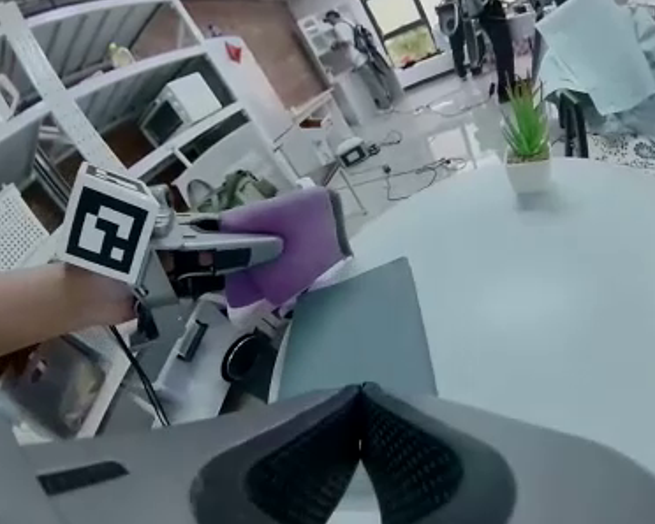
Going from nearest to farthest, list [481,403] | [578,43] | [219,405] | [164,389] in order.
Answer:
[481,403] → [578,43] → [164,389] → [219,405]

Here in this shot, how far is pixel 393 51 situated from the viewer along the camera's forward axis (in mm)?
4036

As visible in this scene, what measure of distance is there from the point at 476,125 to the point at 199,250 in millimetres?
2538

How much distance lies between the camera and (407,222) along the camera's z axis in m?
0.351

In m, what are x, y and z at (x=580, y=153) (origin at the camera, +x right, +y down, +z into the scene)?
(0.598, -0.262, 0.438)

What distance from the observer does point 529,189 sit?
246 mm

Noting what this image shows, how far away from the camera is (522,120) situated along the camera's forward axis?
0.690ft

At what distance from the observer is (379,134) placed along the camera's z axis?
9.963 ft

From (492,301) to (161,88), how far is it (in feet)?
6.793

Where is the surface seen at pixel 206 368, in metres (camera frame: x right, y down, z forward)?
(-0.483, 0.418, 0.990)

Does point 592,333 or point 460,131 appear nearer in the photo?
point 592,333

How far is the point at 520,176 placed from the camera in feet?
0.792

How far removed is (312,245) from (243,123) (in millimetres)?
1676

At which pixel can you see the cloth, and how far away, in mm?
(289, 247), 284 mm

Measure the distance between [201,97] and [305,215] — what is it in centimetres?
153.8

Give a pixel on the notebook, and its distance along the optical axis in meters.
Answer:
(356, 326), 0.258 meters

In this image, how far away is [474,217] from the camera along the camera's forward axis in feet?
0.929

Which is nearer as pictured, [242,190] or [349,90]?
[242,190]

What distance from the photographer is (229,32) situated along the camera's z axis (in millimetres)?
2424
